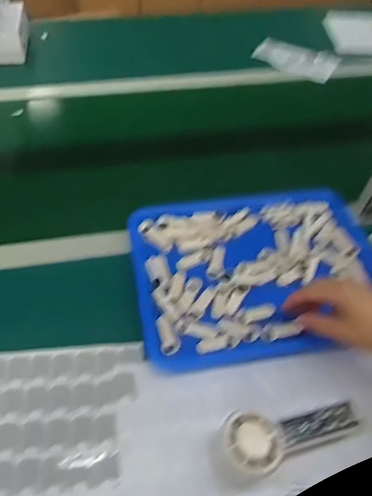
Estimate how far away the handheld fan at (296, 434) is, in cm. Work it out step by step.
Endpoints: (221, 438), (359, 425)
Actual size ≈ 13.7 cm
Size in pixels = √((359 - 221)² + (438 - 425)²) = 139 px
Focal length ≈ 390 px
Depth = focal length · actual size / size in pixels = 390 · 13.7 / 139 = 38.4 cm
